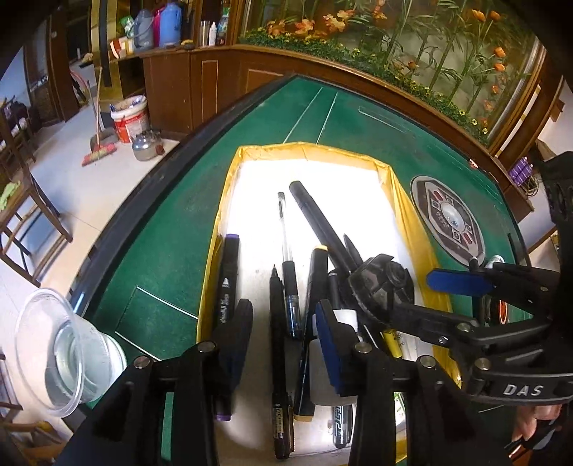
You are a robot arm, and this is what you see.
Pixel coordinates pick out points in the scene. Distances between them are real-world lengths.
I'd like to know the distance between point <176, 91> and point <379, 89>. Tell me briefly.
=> About 124.2 cm apart.
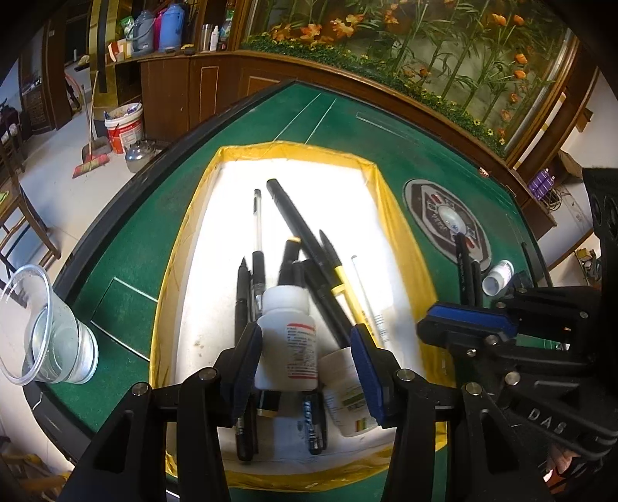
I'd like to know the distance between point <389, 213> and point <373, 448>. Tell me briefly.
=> About 21.5 cm apart.
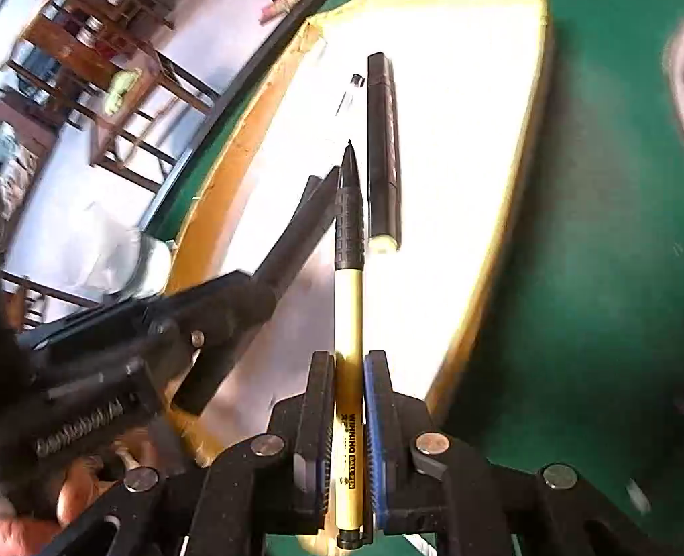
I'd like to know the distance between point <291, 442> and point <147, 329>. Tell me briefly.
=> About 10.7 cm apart.
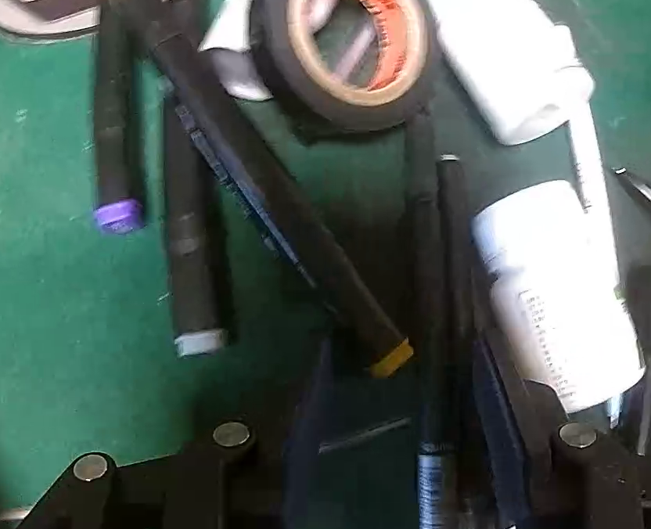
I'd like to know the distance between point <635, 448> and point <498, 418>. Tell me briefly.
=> About 6.9 cm apart.
